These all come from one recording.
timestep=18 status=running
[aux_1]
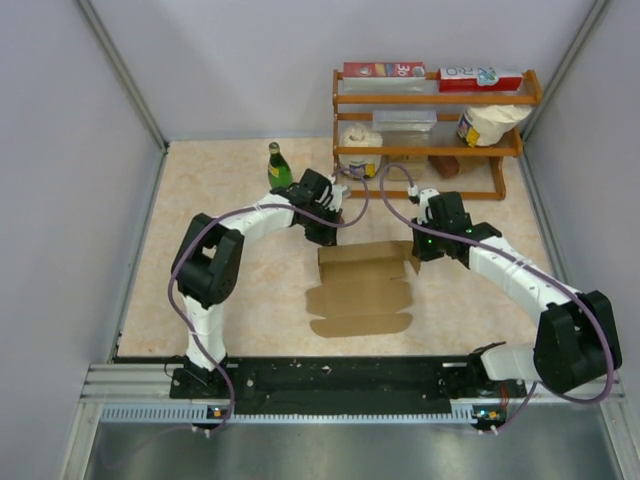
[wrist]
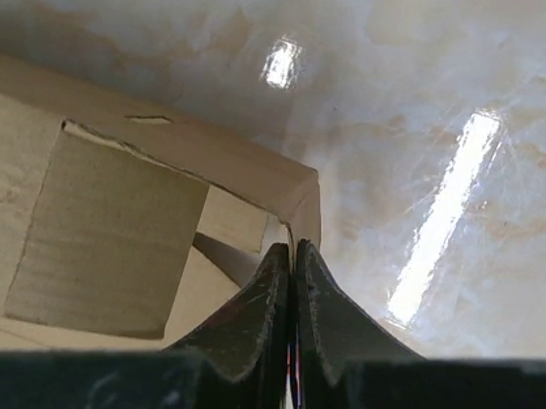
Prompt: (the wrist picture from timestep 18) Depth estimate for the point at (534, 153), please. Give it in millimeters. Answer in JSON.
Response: {"answer_mm": 203}

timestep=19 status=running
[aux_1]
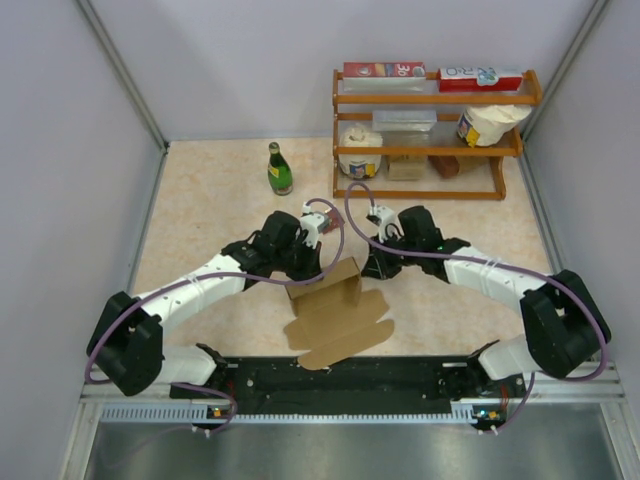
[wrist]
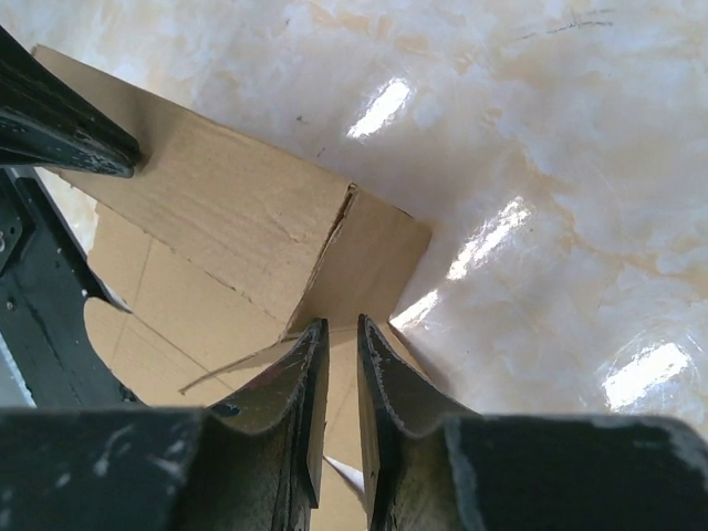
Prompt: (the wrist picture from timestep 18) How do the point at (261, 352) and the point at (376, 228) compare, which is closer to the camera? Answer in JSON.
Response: {"answer": "point at (261, 352)"}

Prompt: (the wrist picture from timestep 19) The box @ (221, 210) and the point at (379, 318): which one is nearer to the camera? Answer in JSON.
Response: {"answer": "box @ (221, 210)"}

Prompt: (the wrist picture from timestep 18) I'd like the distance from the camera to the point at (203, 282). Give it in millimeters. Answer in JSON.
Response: {"answer_mm": 246}

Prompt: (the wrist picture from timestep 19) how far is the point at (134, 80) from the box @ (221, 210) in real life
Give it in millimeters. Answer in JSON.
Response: {"answer_mm": 212}

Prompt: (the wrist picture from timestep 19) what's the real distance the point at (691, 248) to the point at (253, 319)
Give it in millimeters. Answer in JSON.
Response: {"answer_mm": 214}

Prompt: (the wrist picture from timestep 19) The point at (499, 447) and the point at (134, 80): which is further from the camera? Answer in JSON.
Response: {"answer": "point at (134, 80)"}

